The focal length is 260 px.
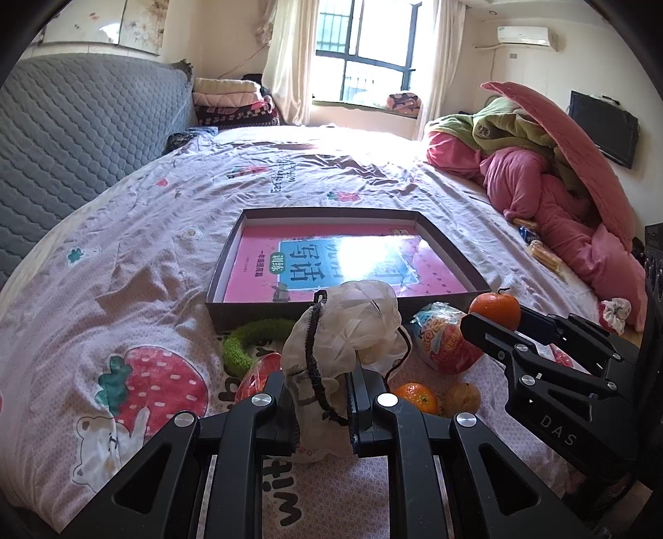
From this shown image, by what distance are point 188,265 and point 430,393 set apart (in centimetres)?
31.1

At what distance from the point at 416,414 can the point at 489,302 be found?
10.8 centimetres

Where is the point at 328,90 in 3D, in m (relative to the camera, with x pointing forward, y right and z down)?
(2.664, 0.016, -2.547)

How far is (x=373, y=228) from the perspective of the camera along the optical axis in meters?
0.41

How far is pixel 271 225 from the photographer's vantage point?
40.0 cm

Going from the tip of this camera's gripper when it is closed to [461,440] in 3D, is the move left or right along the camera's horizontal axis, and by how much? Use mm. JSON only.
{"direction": "right", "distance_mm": 38}

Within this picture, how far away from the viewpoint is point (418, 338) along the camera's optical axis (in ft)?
0.68

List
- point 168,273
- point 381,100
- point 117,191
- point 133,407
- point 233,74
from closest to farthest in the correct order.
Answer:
1. point 133,407
2. point 168,273
3. point 117,191
4. point 233,74
5. point 381,100

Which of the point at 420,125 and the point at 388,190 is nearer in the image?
the point at 388,190

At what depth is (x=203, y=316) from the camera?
0.794 feet

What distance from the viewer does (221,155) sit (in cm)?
72.2

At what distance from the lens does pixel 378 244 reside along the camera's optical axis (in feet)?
1.22

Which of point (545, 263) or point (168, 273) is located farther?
point (545, 263)

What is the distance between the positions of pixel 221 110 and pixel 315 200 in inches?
63.23

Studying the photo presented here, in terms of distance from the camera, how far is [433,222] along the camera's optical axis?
1.539 feet

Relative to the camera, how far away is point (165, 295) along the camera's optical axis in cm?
26.2

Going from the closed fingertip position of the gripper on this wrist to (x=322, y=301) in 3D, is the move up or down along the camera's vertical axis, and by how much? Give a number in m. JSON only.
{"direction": "up", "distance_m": 0.027}

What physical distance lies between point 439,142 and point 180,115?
4.640 ft

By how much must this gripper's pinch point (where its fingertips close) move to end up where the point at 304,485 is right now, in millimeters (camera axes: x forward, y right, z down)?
(0, -15, 99)

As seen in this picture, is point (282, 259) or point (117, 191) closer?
point (282, 259)

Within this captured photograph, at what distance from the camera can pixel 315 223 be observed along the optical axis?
0.41 metres

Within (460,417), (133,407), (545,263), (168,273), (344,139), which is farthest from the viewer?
(344,139)

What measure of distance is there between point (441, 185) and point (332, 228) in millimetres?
454

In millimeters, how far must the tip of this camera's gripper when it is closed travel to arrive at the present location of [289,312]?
97

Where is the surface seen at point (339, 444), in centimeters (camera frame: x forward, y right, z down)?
(8.5, 0.4, 6.2)

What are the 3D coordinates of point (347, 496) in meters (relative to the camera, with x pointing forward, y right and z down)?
(0.126, 0.013, 0.140)

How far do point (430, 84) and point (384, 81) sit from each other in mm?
882
